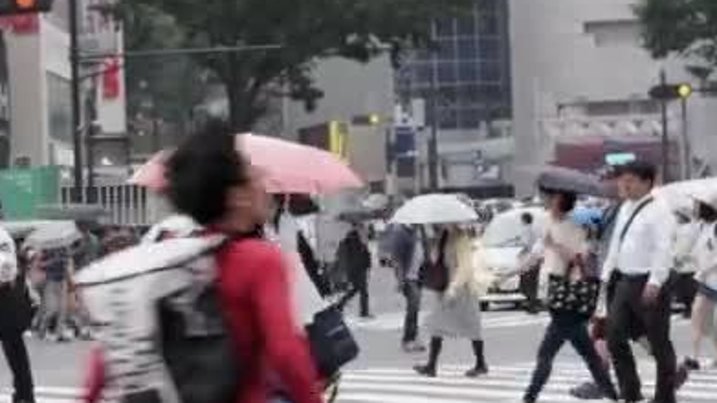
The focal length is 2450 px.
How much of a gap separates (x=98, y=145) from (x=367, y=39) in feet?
28.5

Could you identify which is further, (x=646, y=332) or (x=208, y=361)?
(x=646, y=332)

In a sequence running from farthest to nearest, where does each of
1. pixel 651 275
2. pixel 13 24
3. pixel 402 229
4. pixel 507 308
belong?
1. pixel 13 24
2. pixel 507 308
3. pixel 402 229
4. pixel 651 275

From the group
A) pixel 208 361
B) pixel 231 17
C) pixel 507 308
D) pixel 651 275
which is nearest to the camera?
pixel 208 361

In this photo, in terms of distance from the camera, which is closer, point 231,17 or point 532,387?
point 532,387

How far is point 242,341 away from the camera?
20.6 ft

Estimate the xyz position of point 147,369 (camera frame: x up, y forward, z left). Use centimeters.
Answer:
(-43, 625, 54)

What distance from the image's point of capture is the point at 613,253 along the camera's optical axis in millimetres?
15619

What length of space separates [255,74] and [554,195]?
3753 centimetres

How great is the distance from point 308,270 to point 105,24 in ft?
184

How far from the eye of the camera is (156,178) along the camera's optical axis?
268 inches

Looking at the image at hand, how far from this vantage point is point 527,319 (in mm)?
33912

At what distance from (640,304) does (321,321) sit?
217 inches

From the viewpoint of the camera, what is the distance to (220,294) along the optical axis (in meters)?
6.31

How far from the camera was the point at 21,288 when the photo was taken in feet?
59.5

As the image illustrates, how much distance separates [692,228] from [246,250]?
16.8 m

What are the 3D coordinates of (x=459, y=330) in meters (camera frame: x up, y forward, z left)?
(-1.11, 20.94, -0.86)

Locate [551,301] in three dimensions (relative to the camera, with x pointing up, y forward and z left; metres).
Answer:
(-0.66, 16.07, -1.26)

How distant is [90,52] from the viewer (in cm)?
5999

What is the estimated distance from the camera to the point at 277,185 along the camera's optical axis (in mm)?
11044

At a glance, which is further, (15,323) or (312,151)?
(15,323)

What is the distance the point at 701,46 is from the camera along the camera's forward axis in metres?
72.8

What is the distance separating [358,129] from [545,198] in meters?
60.4
